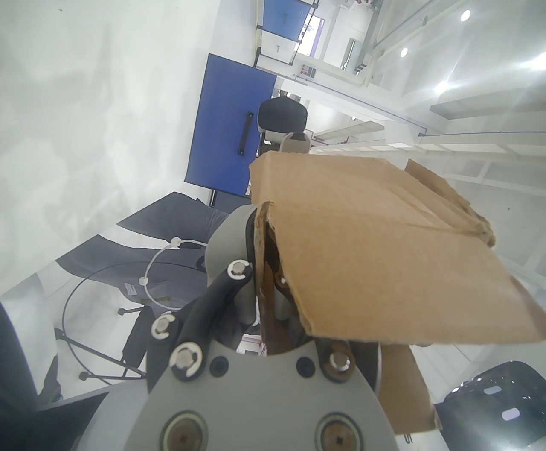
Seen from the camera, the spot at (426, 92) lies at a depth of 478 cm.
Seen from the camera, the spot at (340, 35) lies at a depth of 542 cm.
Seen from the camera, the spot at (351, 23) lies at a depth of 526 cm.
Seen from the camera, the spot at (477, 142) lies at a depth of 416 cm.
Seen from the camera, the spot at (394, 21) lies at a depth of 477 cm.
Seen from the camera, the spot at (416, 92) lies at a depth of 498 cm.
